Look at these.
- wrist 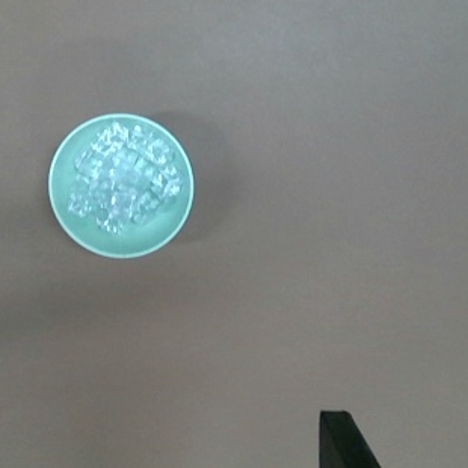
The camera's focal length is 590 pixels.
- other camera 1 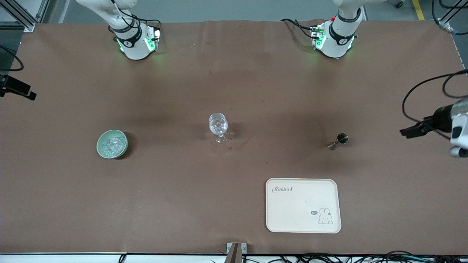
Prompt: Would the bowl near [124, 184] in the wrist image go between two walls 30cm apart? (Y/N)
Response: Y

